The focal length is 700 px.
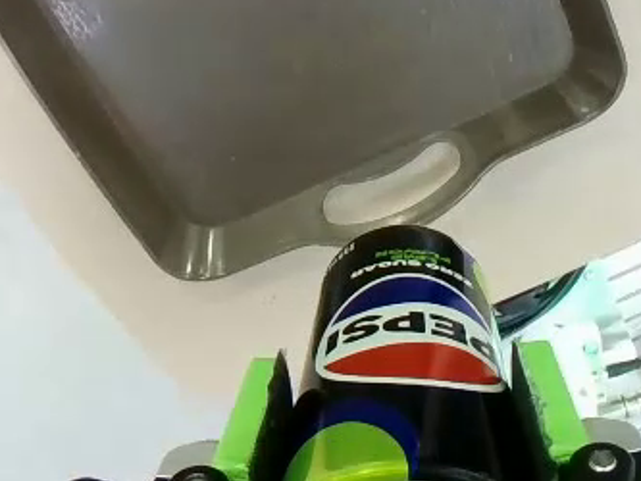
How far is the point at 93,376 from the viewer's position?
1.77 metres

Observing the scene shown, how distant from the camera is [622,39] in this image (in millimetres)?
339

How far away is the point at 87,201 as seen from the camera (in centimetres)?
41.7

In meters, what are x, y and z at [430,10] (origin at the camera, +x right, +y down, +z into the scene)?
(0.055, -0.117, 0.338)

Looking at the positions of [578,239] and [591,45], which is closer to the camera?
[591,45]

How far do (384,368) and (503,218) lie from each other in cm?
29.1

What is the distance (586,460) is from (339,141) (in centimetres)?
29.7

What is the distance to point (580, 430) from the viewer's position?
0.378ft

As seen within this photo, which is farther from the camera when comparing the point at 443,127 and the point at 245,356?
the point at 245,356

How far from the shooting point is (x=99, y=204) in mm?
418

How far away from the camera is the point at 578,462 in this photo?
10.3 centimetres

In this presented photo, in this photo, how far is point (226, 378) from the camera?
0.50 metres

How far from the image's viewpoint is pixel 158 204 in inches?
16.13

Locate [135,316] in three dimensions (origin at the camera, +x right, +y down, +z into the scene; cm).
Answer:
(-12.8, 5.4, 47.0)

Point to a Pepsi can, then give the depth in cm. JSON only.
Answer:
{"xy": [407, 324], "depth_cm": 15.1}

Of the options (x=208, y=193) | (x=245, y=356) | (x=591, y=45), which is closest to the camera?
(x=591, y=45)

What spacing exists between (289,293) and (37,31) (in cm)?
22.3

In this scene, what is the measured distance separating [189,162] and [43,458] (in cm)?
194.0
